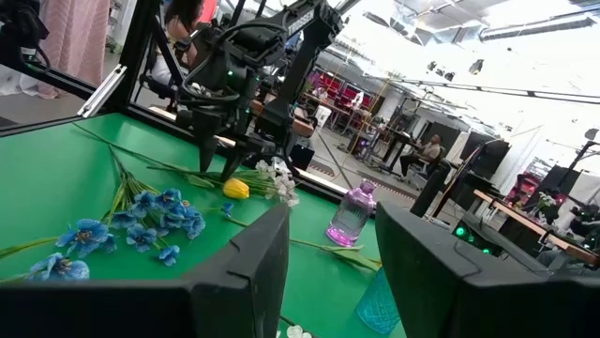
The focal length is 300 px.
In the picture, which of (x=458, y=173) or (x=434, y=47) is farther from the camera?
(x=434, y=47)

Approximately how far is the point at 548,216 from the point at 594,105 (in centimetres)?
221.5

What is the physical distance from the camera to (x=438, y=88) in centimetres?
513.5

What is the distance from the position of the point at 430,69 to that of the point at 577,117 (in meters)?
2.123

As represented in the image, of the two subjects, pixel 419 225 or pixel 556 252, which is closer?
pixel 419 225

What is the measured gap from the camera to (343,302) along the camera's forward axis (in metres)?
0.421

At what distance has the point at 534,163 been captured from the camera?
14.401 ft

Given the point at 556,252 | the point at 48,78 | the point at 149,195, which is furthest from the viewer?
the point at 556,252

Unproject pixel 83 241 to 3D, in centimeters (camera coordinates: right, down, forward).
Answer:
(-18.1, 6.3, 25.6)

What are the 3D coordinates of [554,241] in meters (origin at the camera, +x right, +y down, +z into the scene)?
(2.307, 0.663, 2.692)

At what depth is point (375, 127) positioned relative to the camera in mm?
5282

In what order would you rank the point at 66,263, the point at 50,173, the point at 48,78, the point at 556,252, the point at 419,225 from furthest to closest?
the point at 556,252
the point at 48,78
the point at 50,173
the point at 66,263
the point at 419,225

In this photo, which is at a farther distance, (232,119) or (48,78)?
(48,78)

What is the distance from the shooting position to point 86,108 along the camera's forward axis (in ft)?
2.053

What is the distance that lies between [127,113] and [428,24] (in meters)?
5.466

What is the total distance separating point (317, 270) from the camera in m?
0.467

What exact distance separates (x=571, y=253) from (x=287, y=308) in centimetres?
334.5

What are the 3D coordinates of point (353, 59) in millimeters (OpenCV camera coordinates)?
(980, -1859, 5223)

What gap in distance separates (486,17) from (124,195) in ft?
17.498

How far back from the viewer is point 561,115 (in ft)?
14.123

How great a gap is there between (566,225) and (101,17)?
4.971m

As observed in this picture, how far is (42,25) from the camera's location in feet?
2.327

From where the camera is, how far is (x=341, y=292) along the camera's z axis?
443 millimetres
